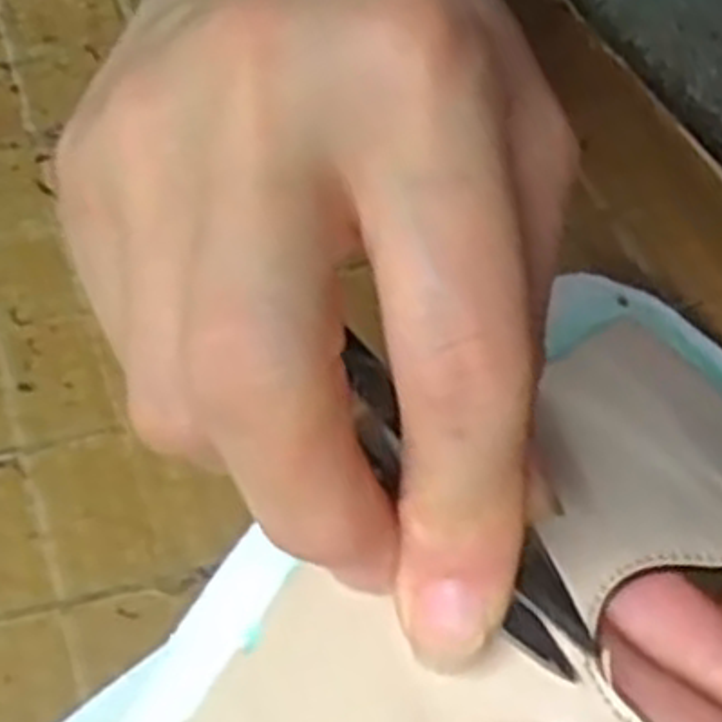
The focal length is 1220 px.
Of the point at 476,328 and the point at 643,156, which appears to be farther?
the point at 643,156

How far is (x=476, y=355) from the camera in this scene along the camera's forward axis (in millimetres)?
156

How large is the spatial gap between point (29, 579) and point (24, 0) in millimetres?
204

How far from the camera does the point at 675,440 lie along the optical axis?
223mm

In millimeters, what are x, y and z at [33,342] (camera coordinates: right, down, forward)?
(-81, -4, 294)

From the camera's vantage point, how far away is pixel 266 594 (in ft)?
0.60

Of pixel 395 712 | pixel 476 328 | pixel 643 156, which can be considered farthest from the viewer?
pixel 643 156

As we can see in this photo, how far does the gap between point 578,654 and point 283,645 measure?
0.141 ft

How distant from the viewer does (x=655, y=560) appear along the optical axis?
0.638ft

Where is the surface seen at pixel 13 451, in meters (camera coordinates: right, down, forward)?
(-0.080, 0.021, 0.274)

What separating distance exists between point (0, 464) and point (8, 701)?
57 mm

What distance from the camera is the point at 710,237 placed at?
0.33 meters

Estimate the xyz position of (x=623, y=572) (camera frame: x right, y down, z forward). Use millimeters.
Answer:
(40, 33, 191)

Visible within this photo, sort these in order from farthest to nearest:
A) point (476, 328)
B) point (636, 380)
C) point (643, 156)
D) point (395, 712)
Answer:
point (643, 156), point (636, 380), point (395, 712), point (476, 328)

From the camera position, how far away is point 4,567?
0.839ft

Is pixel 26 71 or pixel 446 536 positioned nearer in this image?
pixel 446 536

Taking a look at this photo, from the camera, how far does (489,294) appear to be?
0.16 meters

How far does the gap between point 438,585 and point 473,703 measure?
1.9cm

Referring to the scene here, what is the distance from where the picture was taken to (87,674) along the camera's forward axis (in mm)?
243

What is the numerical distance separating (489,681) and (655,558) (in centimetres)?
3.6

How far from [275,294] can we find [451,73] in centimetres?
3.9

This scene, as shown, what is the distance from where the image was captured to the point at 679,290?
31.7 centimetres

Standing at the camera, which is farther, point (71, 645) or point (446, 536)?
point (71, 645)
